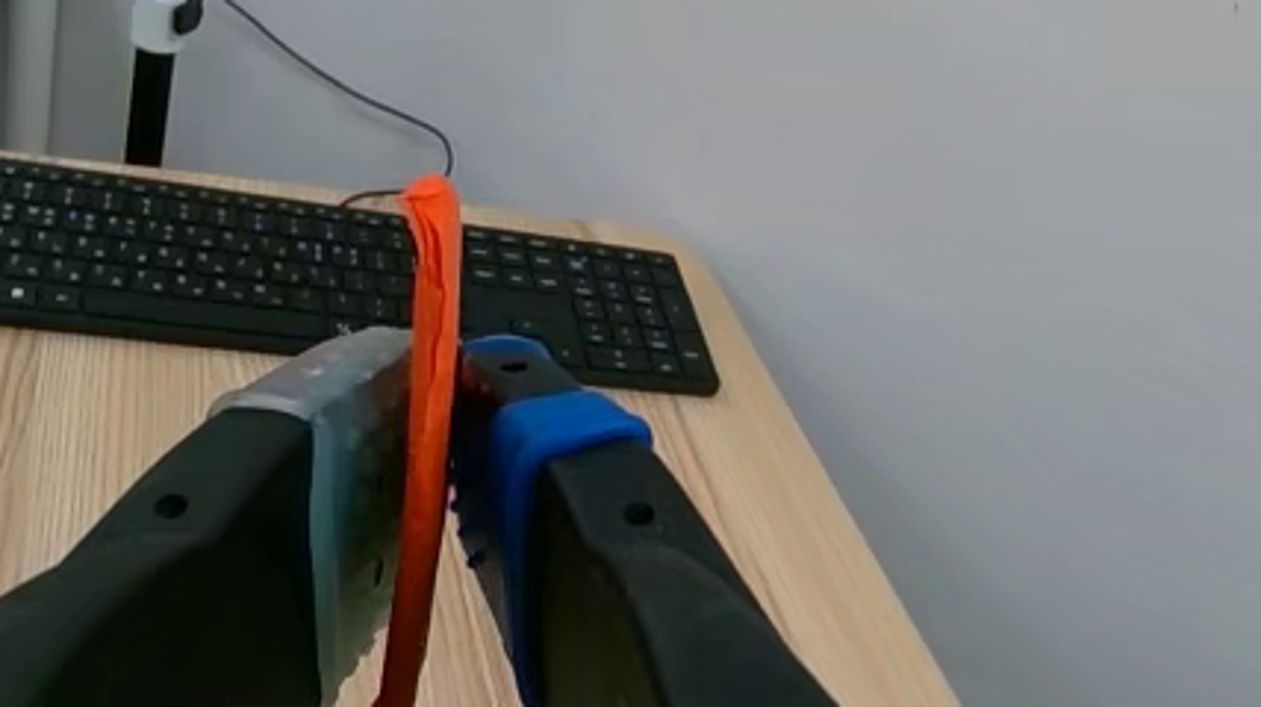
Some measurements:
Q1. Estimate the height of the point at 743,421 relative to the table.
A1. Approx. 0.0 in.

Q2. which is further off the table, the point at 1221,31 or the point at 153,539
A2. The point at 153,539.

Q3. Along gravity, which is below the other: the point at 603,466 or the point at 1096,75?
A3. The point at 1096,75.

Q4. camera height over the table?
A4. Approx. 14.8 in.

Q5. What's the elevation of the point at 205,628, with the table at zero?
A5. Approx. 12.0 in.

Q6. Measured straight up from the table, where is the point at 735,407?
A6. Approx. 0.0 in.

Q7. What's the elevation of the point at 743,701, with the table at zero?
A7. Approx. 12.8 in.

